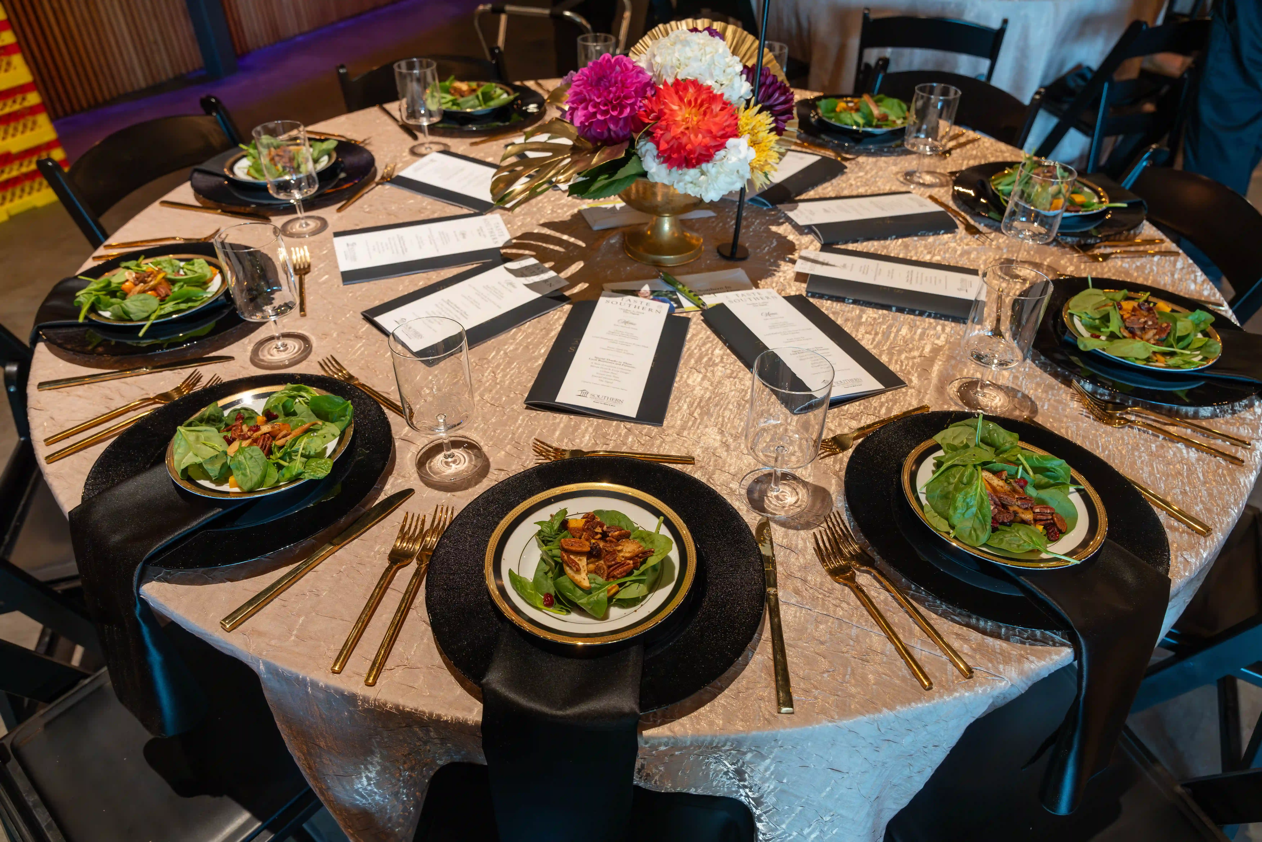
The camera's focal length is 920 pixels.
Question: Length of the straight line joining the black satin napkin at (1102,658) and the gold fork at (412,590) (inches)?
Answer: about 25.1in

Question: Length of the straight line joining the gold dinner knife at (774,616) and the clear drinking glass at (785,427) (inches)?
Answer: about 7.9in

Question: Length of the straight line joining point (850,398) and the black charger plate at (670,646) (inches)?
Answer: about 17.6in

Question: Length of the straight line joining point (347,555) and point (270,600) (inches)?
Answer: about 3.2in

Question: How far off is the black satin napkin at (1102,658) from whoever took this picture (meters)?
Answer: about 0.822m

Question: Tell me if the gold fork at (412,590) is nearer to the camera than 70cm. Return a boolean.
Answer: false

